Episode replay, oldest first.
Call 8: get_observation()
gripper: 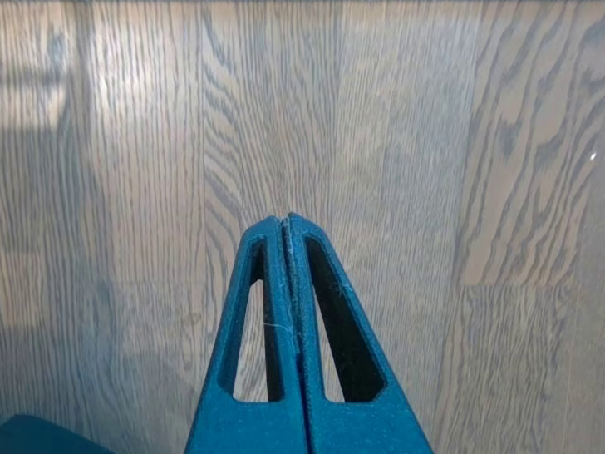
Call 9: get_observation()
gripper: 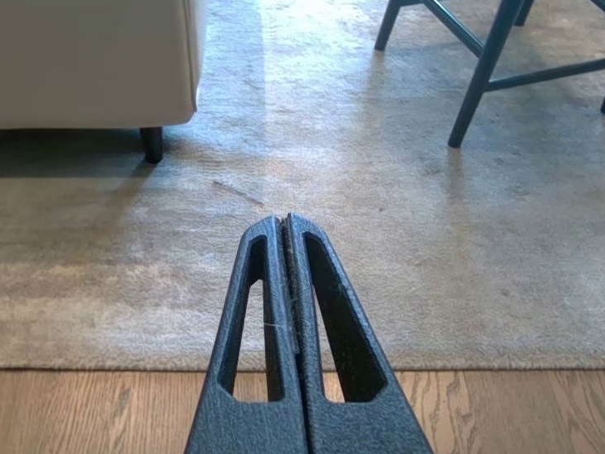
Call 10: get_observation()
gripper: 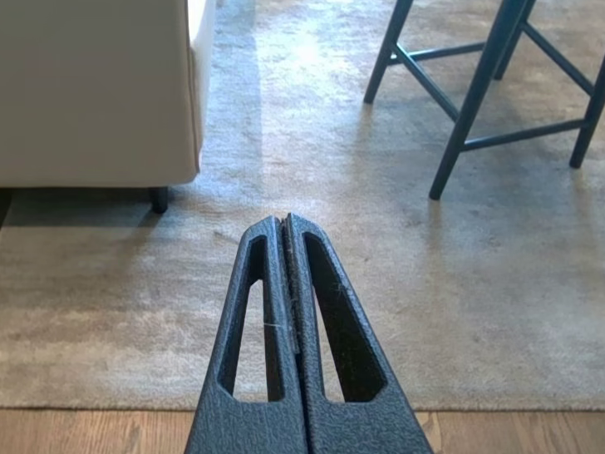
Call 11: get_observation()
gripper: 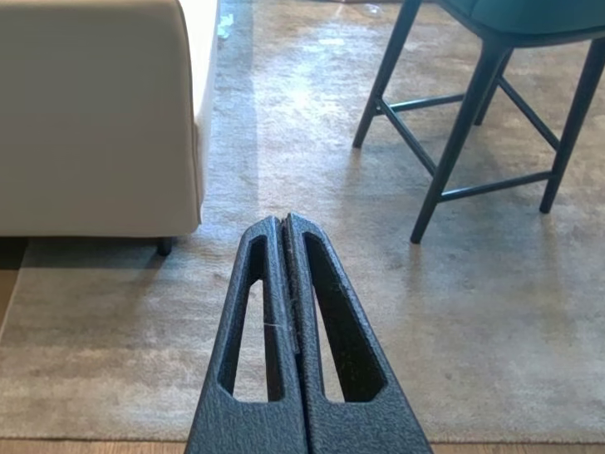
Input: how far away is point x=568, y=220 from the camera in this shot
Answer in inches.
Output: 57.2 in.
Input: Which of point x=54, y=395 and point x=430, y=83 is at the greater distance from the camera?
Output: Point x=430, y=83.
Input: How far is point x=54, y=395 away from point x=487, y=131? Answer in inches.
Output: 54.1 in.
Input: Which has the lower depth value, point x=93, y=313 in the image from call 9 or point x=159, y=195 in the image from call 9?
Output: Point x=93, y=313 in the image from call 9.
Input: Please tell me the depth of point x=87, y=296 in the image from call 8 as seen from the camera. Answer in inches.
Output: 20.8 in.
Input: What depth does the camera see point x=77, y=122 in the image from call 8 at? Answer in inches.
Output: 19.4 in.
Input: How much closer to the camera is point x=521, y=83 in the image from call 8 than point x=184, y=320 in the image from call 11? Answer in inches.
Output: 24.4 in.
